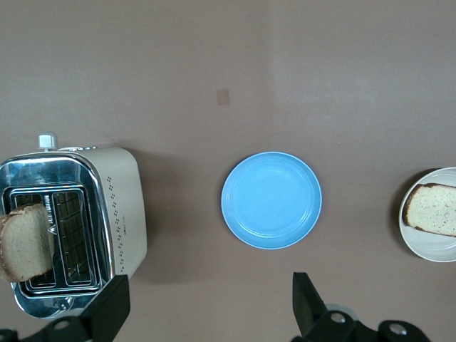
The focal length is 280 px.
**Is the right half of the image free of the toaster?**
yes

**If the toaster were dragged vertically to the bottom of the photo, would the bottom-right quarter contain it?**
no

